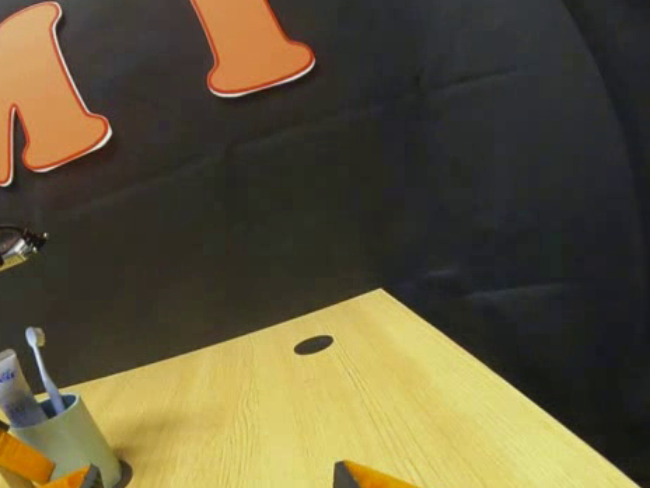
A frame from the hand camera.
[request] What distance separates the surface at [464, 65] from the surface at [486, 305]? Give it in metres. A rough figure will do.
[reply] 0.40
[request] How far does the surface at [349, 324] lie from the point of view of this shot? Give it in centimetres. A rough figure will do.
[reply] 58
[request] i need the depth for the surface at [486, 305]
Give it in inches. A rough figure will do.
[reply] 26
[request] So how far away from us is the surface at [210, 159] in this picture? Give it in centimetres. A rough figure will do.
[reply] 60
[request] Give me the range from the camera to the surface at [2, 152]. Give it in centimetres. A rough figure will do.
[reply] 55
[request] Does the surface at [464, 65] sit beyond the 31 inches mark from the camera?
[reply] No
